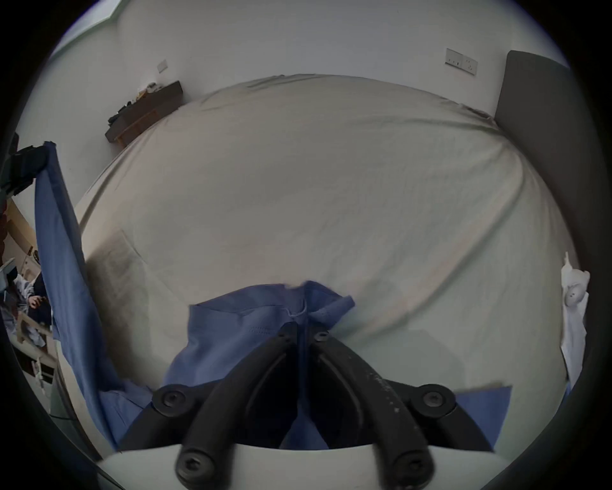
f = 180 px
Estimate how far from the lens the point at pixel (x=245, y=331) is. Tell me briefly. Roughly 11.1 centimeters.
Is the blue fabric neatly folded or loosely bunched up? The blue fabric is loosely bunched up and not neatly folded.
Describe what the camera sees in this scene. A black gripper is over a large bed-like surface covered with a pale, wrinkled sheet, with blue fabric around its jaws. Another dark gripper or arm on the left holds up part of the blue fabric. Behind the surface are plain light walls, a small brown piece of furniture and a dark grey panel on the right.
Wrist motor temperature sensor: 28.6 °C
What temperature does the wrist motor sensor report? 28.6 °C
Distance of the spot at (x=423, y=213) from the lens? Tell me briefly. The depth is 15.1 centimeters.
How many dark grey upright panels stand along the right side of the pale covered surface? Just one.
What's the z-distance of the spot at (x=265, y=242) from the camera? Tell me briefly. Somewhere near 15.1 centimeters.
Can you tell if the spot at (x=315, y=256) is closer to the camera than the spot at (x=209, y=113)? Yes.
